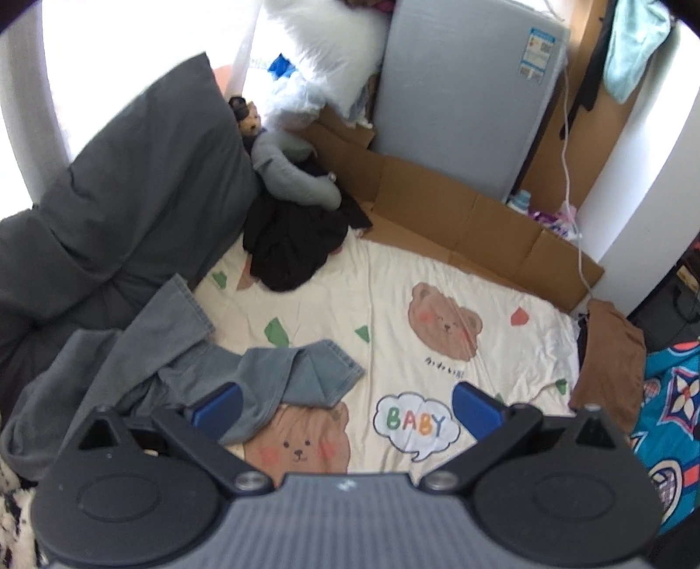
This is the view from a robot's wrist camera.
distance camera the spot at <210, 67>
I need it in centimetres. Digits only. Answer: 54.3
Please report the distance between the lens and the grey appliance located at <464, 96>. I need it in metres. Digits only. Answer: 0.667
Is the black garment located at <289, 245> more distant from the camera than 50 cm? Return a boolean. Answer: true
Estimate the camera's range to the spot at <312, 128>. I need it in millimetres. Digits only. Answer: 863
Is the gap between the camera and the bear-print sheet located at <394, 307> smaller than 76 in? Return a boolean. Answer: true
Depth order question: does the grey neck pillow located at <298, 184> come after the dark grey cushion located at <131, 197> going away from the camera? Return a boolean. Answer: true
